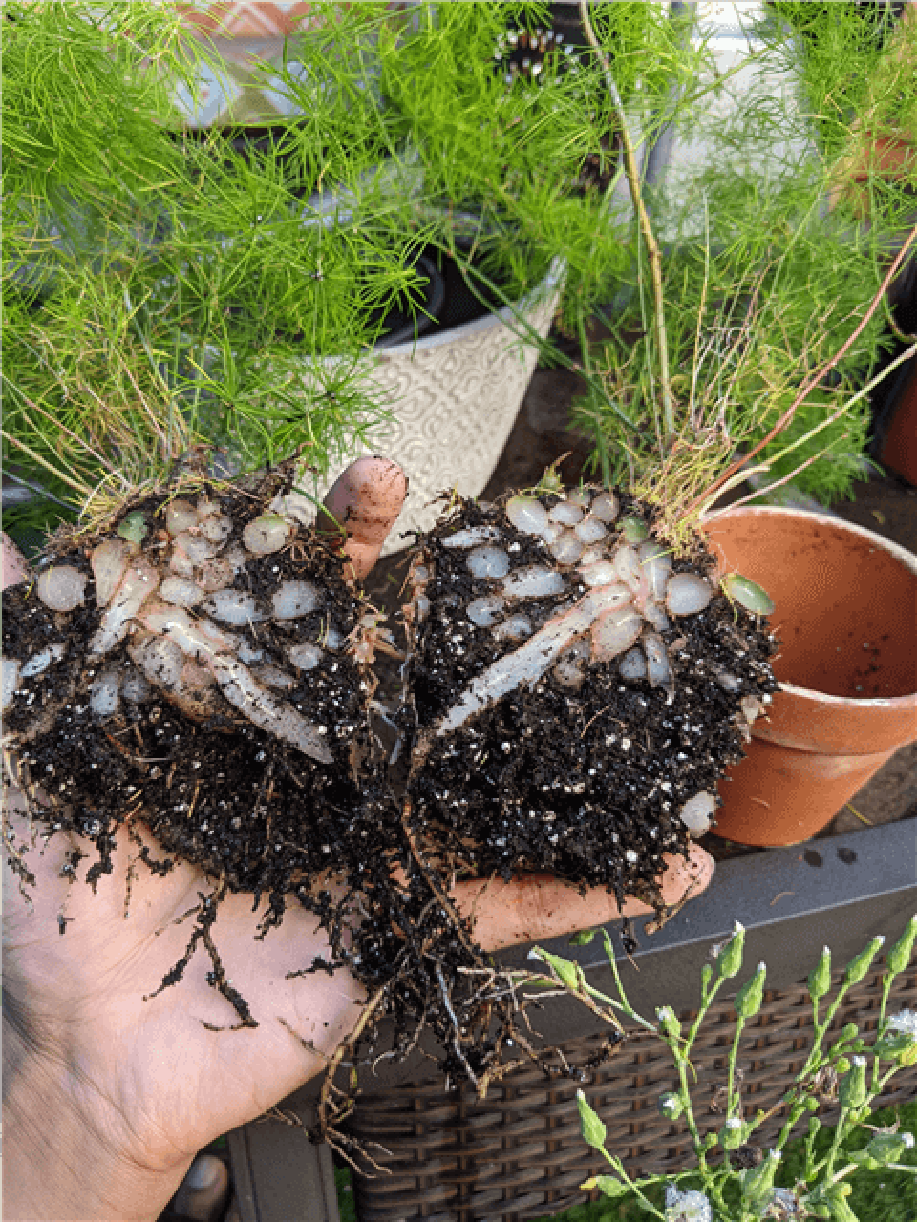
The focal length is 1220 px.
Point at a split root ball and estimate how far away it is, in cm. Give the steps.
Position in the image: (574, 688)
Opposite edges: (554, 493), (585, 883)
Apparent span = sqrt((585 - 554)^2 + (883 - 493)^2) = 391 px
Real span: about 10.5 cm
Distance from the camera = focal length * real span / apparent span = 1220 * 10.5 / 391 = 32.8 cm
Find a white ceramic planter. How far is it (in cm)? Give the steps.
Position in the image: (457, 403)
Opposite edges: (384, 552), (556, 266)
Apparent span = sqrt((556 - 384)^2 + (552 - 266)^2) = 334 px
Real span: about 12.4 cm
Distance from the camera = focal length * real span / apparent span = 1220 * 12.4 / 334 = 45.3 cm
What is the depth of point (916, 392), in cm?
53.1
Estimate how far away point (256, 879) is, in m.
0.340
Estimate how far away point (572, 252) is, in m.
0.433
